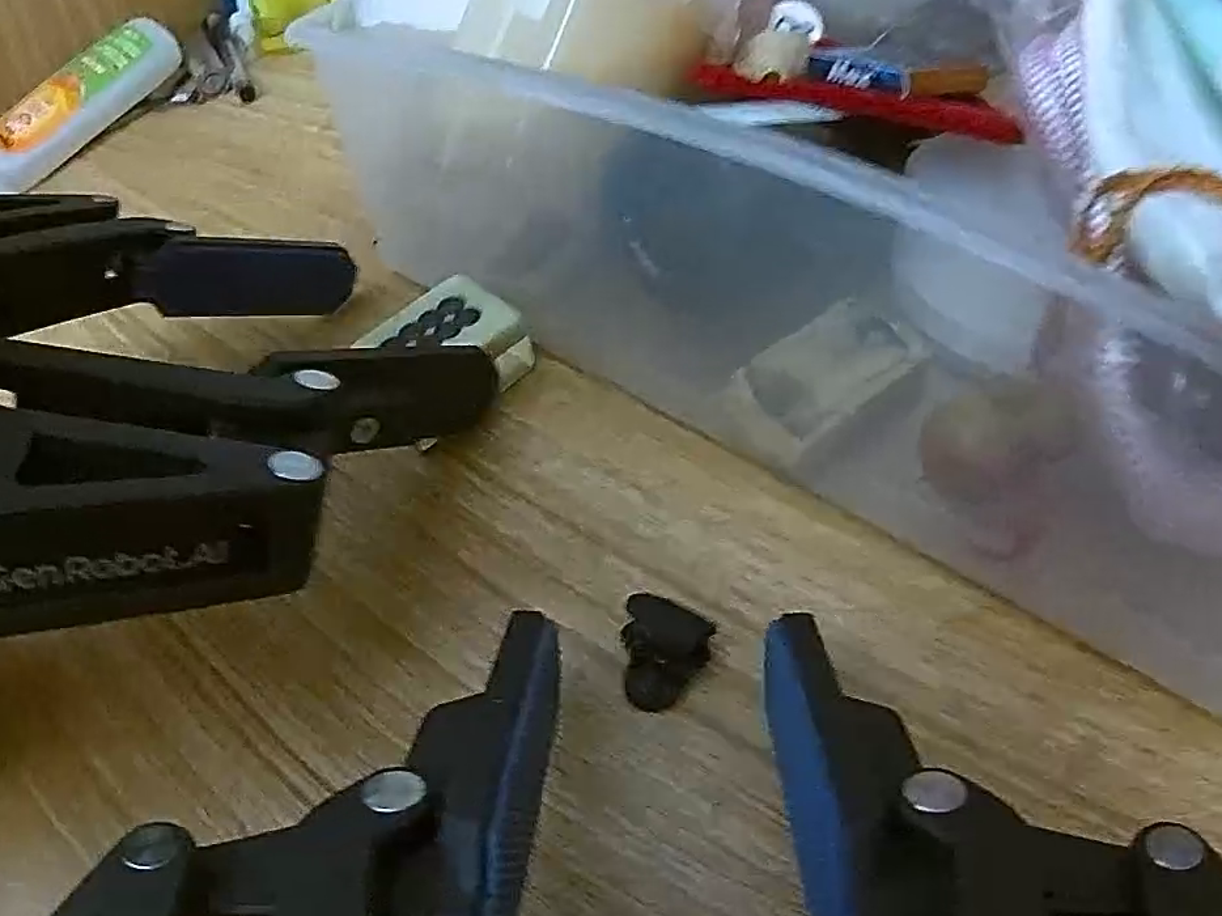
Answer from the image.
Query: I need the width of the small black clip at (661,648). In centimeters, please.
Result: 1.5 cm
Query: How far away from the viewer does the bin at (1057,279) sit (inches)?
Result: 3.4 in
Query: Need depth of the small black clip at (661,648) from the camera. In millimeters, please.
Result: 133 mm
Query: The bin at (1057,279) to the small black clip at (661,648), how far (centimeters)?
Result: 8.5 cm
